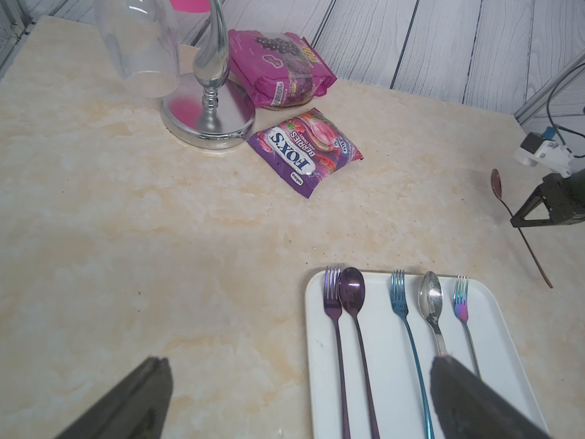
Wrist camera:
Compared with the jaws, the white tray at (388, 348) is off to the right.
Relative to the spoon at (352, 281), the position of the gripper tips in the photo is lower.
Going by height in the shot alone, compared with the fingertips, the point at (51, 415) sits lower.
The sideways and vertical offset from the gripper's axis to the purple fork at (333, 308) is 2.1 in to the right and 6.7 in down.
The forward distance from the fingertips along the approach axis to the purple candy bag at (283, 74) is 16.1 in.
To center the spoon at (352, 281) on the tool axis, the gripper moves 3.1 in to the right and 5.9 in down.
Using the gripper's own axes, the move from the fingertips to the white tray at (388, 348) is 4.8 in to the right, 8.4 in down and 6.4 in forward.
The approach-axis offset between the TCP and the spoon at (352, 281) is 7.9 in.
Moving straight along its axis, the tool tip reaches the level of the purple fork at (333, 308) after 7.1 in.
